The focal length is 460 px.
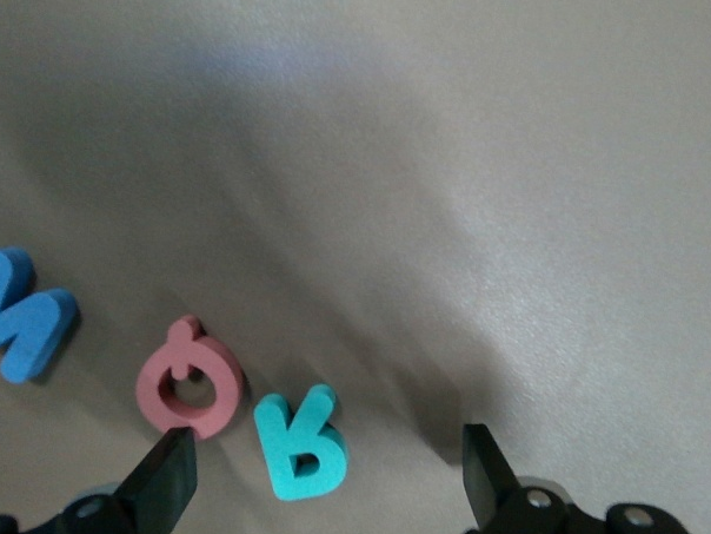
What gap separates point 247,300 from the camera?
147 millimetres

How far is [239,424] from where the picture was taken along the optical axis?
152 mm

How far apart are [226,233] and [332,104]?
0.171ft

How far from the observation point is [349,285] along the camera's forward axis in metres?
0.145

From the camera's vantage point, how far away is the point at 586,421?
5.80 inches

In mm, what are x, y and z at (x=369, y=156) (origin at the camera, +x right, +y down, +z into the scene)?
(4, -34, 140)

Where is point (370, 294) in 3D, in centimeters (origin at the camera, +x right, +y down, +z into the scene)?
(0.5, 0.9, 14.5)

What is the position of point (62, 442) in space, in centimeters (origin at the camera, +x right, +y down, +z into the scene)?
(-10.0, 6.0, 15.5)

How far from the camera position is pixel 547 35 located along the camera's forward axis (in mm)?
135

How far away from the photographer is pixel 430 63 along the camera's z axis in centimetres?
13.7

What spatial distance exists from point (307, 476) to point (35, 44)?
16.0cm

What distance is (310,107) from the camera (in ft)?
0.458

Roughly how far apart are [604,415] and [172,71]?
176 millimetres

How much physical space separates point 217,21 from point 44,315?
105mm

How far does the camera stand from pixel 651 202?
0.456 feet

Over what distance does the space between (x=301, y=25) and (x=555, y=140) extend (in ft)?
0.278

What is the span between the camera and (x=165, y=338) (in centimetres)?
14.9
